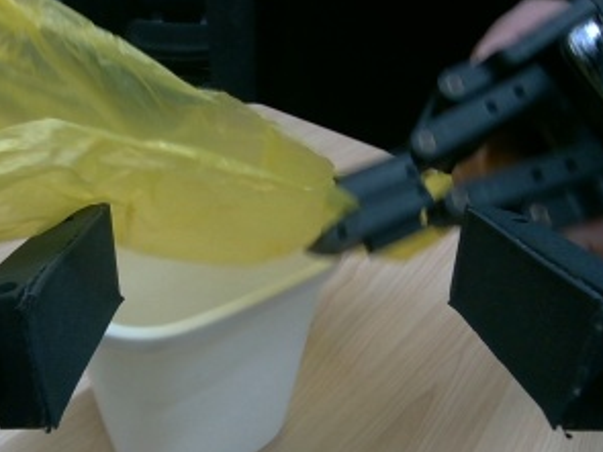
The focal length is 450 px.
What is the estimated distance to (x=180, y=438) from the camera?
0.209 m

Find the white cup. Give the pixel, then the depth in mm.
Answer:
[211, 354], 182 mm

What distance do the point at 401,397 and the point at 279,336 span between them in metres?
0.155

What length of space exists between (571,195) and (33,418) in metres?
0.146

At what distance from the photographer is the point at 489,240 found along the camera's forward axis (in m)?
0.091

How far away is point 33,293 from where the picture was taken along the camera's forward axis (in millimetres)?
63

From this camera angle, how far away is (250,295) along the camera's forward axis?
0.180 m

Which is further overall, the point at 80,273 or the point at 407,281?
the point at 407,281

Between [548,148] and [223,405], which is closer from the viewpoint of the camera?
[548,148]

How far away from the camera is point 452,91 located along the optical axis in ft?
0.485

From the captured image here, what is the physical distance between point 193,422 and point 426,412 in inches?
7.00

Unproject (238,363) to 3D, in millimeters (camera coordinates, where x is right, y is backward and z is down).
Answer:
(-29, -199, 62)

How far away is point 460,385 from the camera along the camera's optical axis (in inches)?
13.39

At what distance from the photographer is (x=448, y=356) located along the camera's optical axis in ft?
1.181

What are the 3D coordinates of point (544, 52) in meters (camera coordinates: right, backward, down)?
(0.075, -0.147, -0.054)

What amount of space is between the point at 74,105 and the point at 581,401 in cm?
11.2

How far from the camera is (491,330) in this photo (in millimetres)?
92

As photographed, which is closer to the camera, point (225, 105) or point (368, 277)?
point (225, 105)
